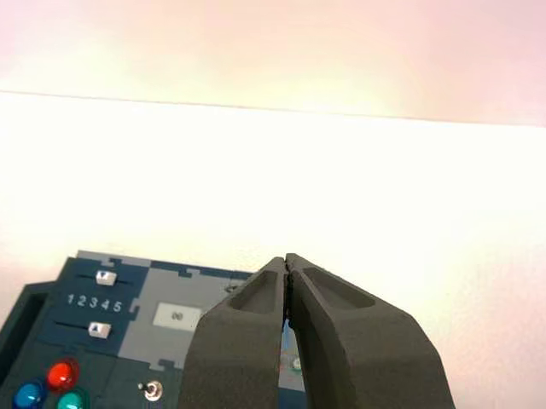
How far off is the box at (131, 341) from whoever took this picture?
(1) 371 mm
(2) 118 mm
(3) 658 mm
(4) 209 mm
-> (1)
Is it the spot at pixel (107, 237) or the spot at pixel (147, 130) that's closer to the camera?
(1) the spot at pixel (147, 130)
(2) the spot at pixel (107, 237)
-> (2)
How far away does the spot at pixel (83, 349) sit from the point where this was shot?
(1) 263 mm
(2) 187 mm
(3) 371 mm
-> (3)
Compute the depth of the spot at pixel (39, 98) in camera coordinates.
(1) 752 mm
(2) 82 mm
(3) 359 mm
(4) 172 mm
-> (1)
How far into the scene is the spot at pixel (361, 143), counting from the camera?
(1) 1934 mm
(2) 1308 mm
(3) 885 mm
(4) 599 mm
-> (4)
Work out how far the spot at pixel (188, 184) is from the camera's viewpoint.
(1) 280 mm
(2) 585 mm
-> (2)
